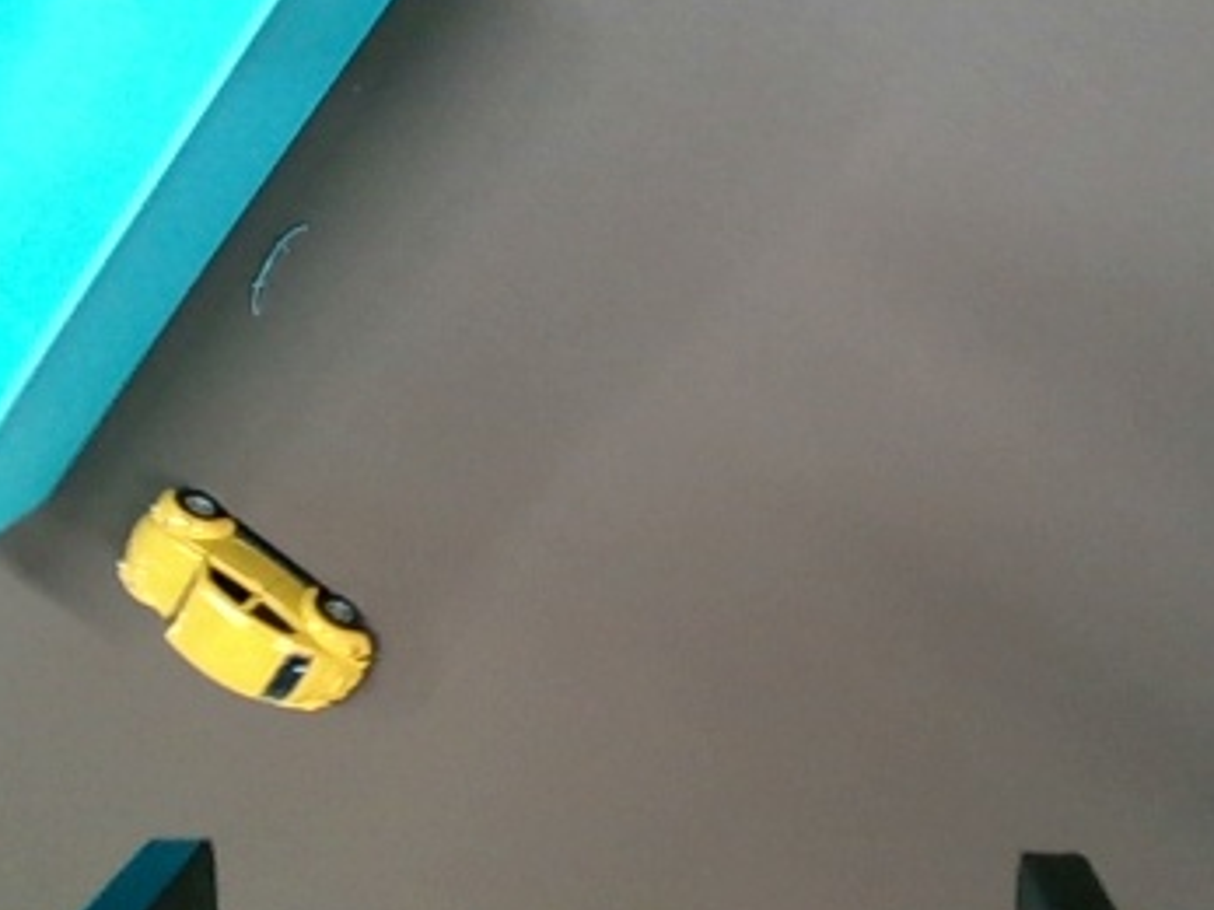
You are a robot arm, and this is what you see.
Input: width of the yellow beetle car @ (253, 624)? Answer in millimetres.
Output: 51 mm
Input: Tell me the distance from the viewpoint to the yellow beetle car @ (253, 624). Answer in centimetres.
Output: 51.3 cm
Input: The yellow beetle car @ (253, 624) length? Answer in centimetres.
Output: 10.5 cm
